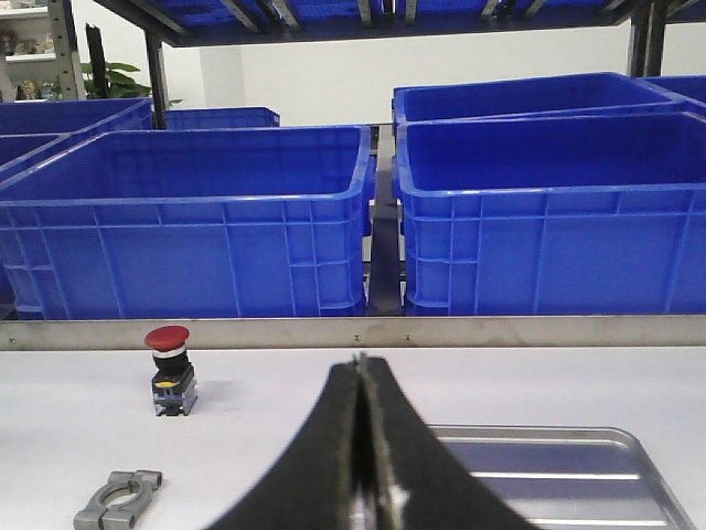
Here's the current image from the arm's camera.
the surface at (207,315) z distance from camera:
62.7 cm
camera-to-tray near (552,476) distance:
39.8 cm
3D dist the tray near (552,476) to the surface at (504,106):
84.8 cm
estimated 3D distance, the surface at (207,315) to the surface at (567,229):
40.1 cm
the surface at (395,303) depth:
62.3 cm
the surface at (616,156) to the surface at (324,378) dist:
56.2 cm
